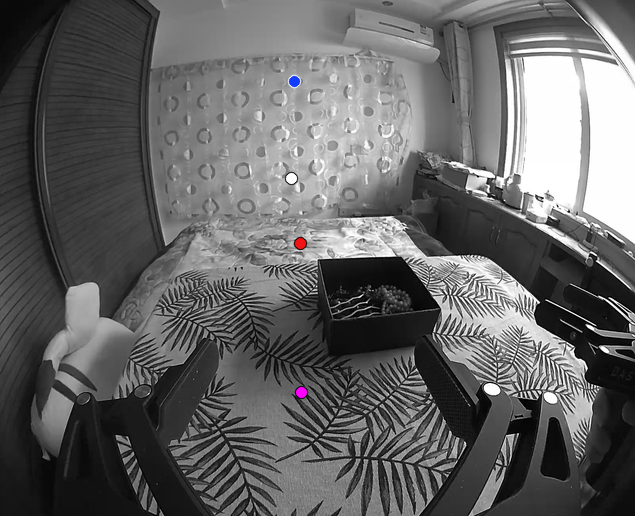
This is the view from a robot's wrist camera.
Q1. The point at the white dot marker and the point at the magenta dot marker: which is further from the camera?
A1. point at the white dot marker

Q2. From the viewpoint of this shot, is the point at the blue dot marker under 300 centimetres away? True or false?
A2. true

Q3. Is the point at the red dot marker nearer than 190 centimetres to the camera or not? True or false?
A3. true

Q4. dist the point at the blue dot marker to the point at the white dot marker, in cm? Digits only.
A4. 89

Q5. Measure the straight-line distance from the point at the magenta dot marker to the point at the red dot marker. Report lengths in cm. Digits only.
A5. 105

